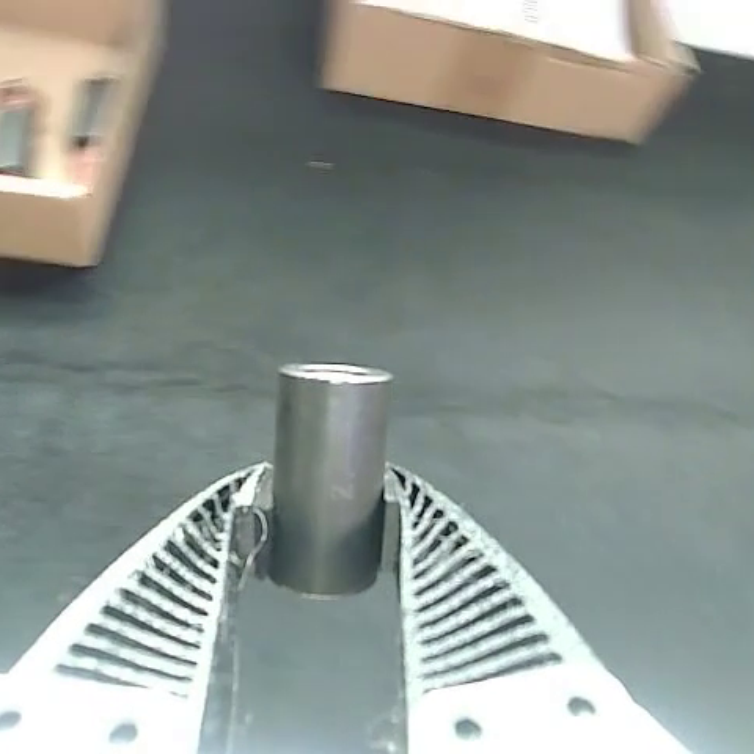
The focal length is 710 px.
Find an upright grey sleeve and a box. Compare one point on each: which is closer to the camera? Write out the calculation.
Upright grey sleeve: at (330, 462), depth ≈ 11.6 cm
Box: at (506, 71), depth ≈ 38.3 cm
Depths: 11.6 < 38.3
Closer to the camera: upright grey sleeve
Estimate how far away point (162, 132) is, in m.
0.350
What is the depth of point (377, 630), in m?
0.248
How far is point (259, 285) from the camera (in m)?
0.314
